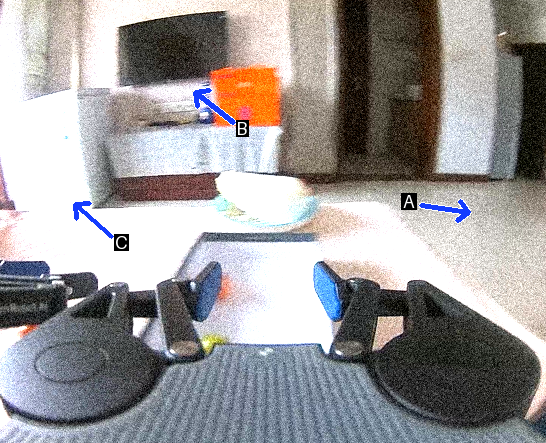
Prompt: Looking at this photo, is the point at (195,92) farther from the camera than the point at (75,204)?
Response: Yes

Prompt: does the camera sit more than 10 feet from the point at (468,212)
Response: No

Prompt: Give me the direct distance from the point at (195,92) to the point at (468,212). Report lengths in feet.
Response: 7.7

